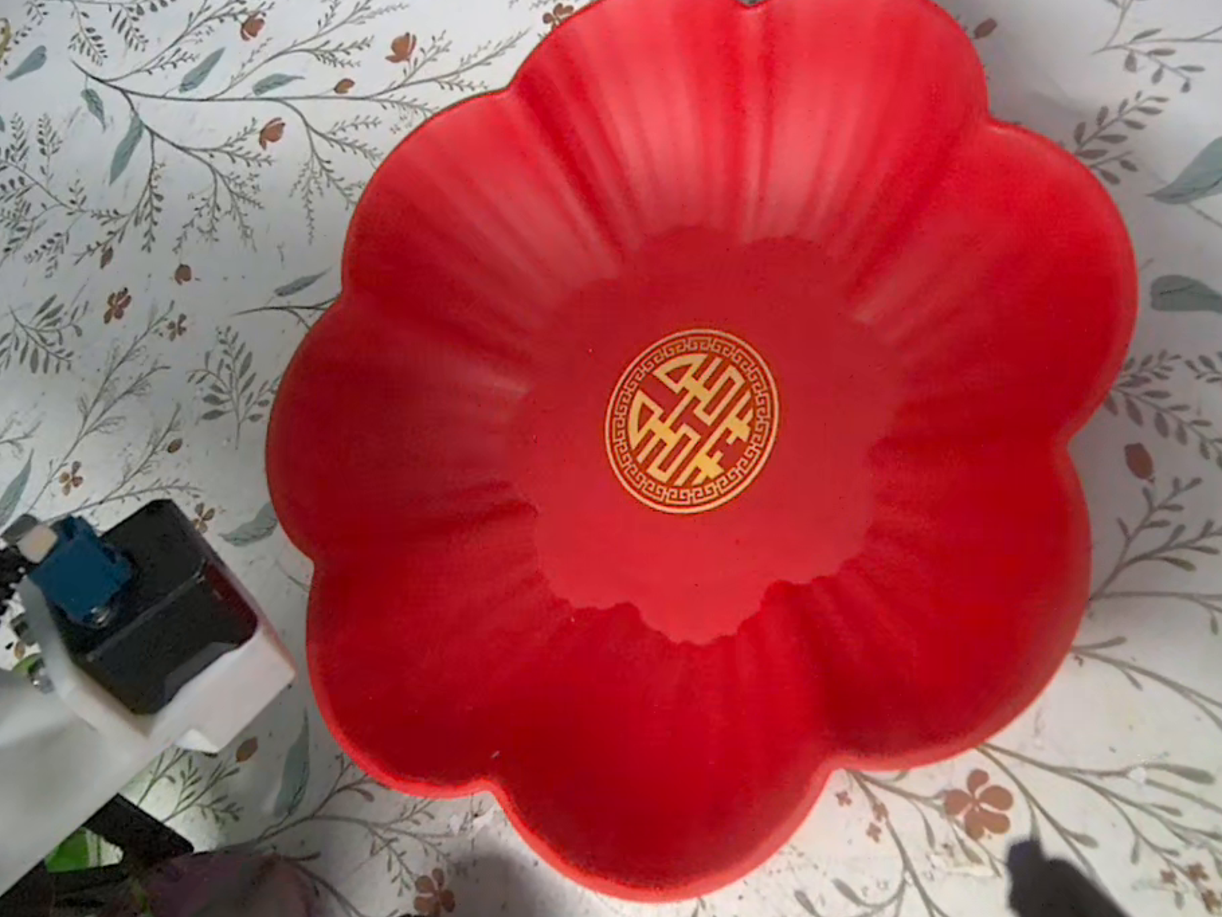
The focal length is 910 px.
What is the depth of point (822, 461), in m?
0.276
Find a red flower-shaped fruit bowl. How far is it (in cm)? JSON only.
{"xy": [698, 377], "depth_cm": 30.2}
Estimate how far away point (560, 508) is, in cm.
30.3
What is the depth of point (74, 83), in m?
0.503
